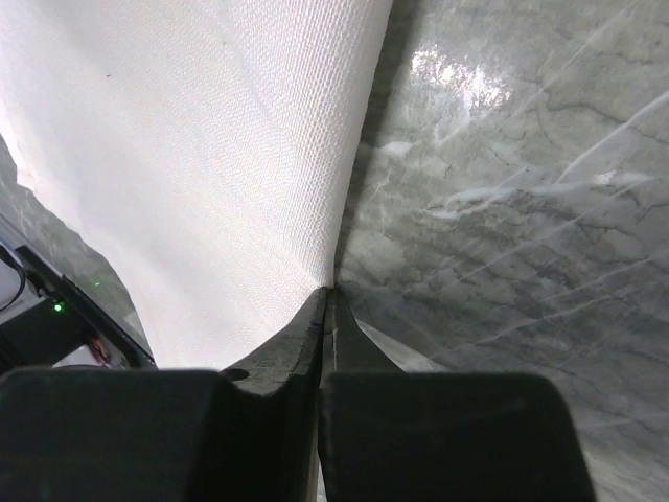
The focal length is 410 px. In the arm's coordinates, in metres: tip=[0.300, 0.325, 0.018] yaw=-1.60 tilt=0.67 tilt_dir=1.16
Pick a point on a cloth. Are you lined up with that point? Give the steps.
Cloth: at (184, 130)
Where the gripper would land if lowered straight down: (333, 294)
Error right in the picture ~ -0.069 m
Error up in the picture ~ 0.048 m
Picture right, in the arm's axes = (cos(yaw), sin(yaw)) = (cos(-1.60), sin(-1.60)) = (-0.029, -1.000)
Picture up, in the arm's axes = (-sin(yaw), cos(yaw)) = (1.000, -0.029)
Move = error right * picture right + error up * picture up = -0.069 * (-0.029, -1.000) + 0.048 * (1.000, -0.029) = (0.050, 0.068) m
New position = tip + move = (0.300, 0.325) + (0.050, 0.068) = (0.350, 0.393) m
Length of the move = sqrt(0.050**2 + 0.068**2) = 0.084 m
Lined up (within 0.02 m)? 0.084 >= 0.02, so no
